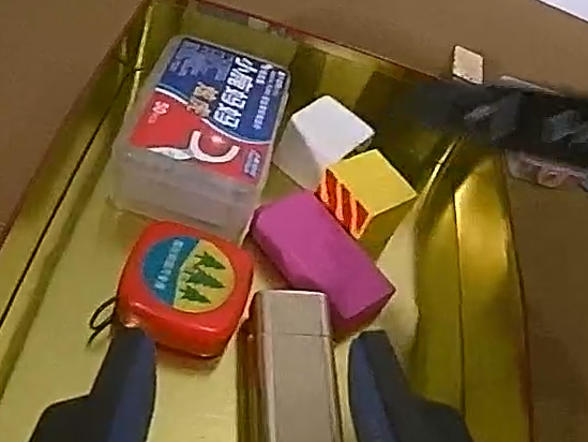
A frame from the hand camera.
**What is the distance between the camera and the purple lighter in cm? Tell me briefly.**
No purple lighter in view, so I can't say.

**The silver lighter is how far from the camera in cm? Tell me briefly.**
The camera is 20.8 cm from the silver lighter.

**I'd like the real length of the white cube, please. Give it in cm. Tell me briefly.**
Around 4.2 cm long.

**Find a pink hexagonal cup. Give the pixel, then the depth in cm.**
I don't see the pink hexagonal cup anywhere in the frame.

**Where in the image do you see the pink block, and how far from the camera (in cm)?**
(320, 268), 25.4 cm

**Point to a blue-red floss box, then give the depth in cm.**
(199, 147), 25.5 cm

